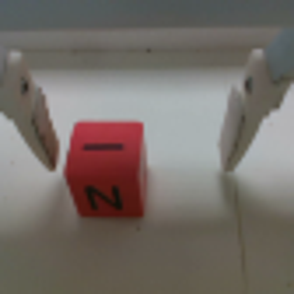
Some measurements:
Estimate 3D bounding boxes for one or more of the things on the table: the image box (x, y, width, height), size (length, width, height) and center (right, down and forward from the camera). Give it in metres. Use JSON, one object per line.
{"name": "red cube", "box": [63, 122, 84, 95], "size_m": [0.036, 0.033, 0.036], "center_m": [-0.018, 0.013, 0.187]}

